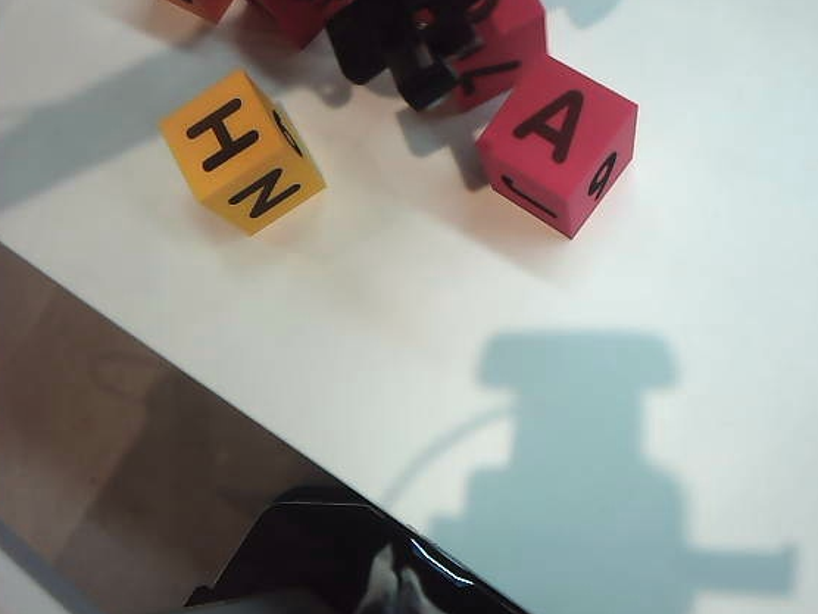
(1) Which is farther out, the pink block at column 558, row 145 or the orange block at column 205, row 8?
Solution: orange block
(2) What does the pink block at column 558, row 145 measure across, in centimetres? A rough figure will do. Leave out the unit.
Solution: 6
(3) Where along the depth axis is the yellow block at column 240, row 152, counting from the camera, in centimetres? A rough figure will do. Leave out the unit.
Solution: 32
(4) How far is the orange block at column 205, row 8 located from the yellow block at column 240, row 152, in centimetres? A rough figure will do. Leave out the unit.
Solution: 13
